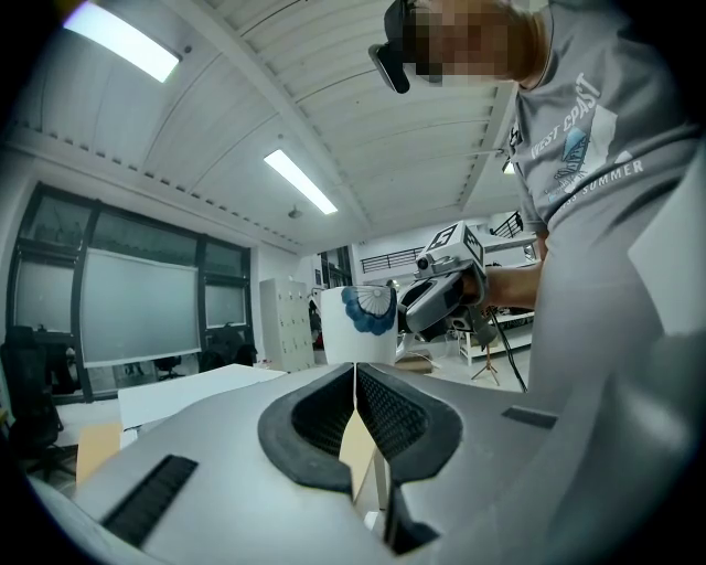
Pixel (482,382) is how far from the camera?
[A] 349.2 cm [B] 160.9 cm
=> [B]
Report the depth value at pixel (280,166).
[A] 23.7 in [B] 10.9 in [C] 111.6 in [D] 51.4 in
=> [D]
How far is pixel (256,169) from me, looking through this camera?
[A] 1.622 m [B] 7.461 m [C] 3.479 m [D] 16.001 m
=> [A]
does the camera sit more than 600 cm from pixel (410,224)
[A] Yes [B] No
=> [B]
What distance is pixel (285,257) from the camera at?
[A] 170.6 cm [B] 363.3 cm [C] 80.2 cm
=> [B]
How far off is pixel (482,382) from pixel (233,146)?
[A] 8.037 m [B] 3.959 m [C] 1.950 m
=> [B]
